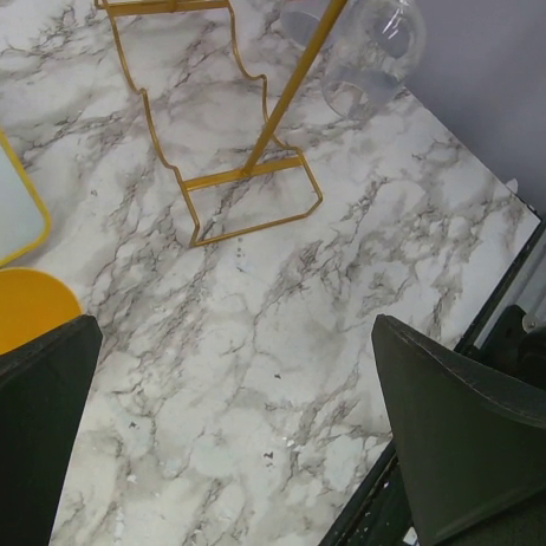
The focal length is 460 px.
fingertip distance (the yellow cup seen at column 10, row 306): 24 cm
